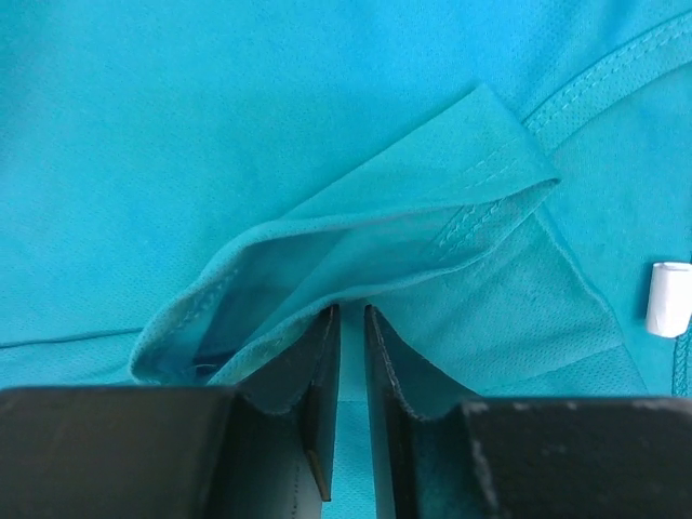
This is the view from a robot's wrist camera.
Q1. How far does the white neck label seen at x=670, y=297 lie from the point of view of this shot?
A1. around 15 cm

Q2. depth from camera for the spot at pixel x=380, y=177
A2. around 14 cm

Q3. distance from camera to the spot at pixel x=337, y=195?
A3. around 15 cm

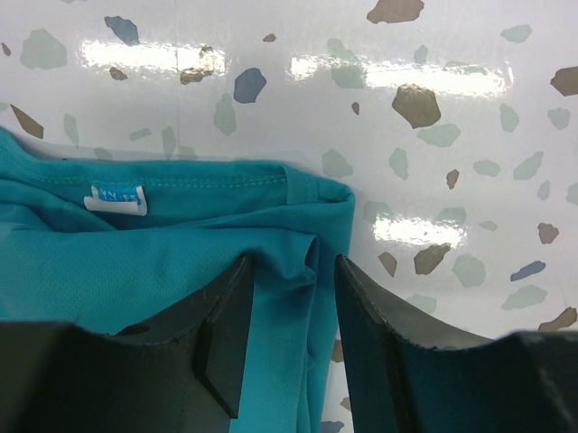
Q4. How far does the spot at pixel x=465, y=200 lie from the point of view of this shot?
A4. around 16 cm

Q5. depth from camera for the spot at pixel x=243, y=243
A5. around 15 cm

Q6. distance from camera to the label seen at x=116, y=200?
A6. around 16 cm

